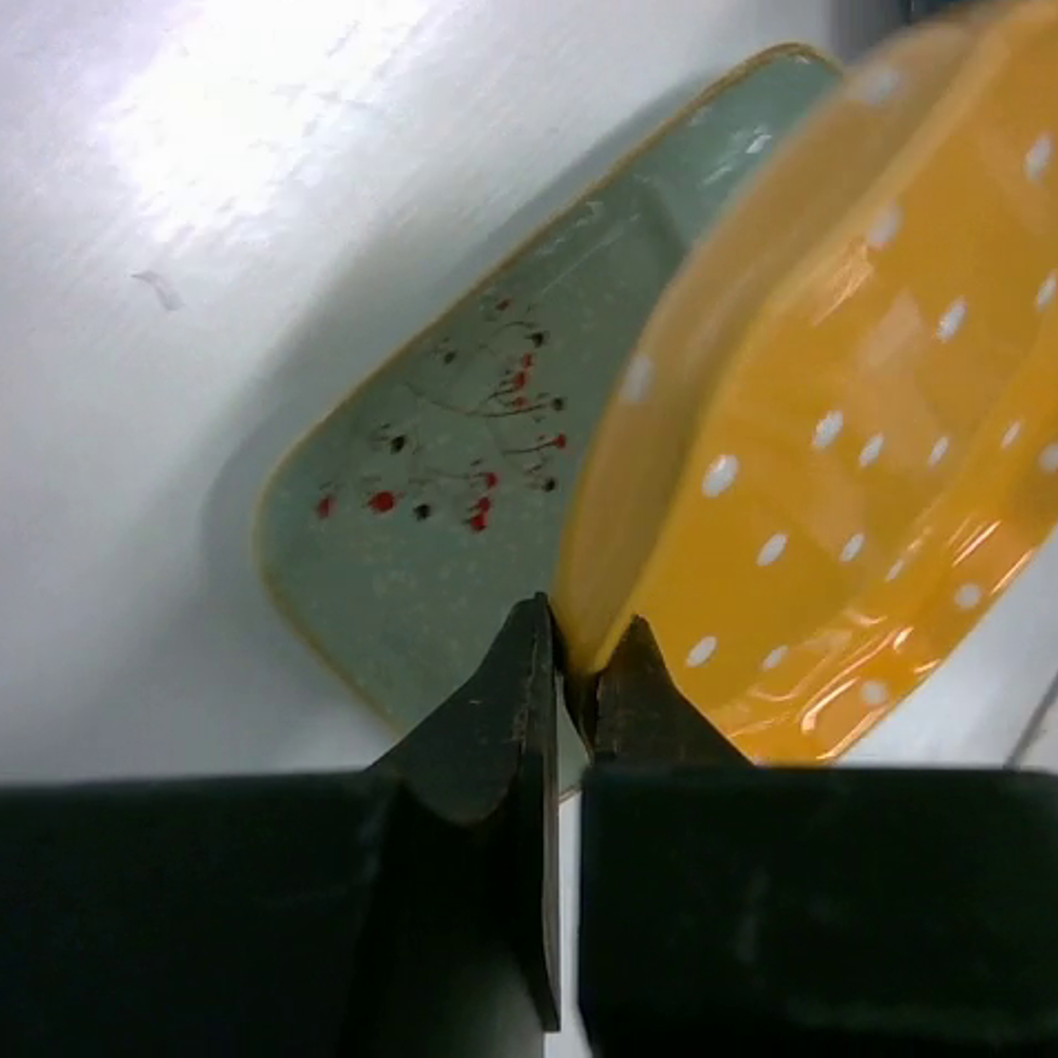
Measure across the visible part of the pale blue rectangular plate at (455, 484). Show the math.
Physical size ≈ 21.2 cm
Edge pixels: (306, 641), (839, 77)
Size in the image = sqrt((839 - 306)^2 + (641 - 77)^2) = 776 px
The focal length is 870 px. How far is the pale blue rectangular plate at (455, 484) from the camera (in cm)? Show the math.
Depth = focal length * physical size / size in the image = 870 * 21.2 / 776 = 23.8 cm
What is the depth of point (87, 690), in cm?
19.5
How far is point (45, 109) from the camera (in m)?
0.167
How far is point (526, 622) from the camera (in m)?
0.130
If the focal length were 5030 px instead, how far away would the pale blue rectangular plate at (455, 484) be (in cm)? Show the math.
Depth = focal length * physical size / size in the image = 5030 * 21.2 / 776 = 137.4 cm
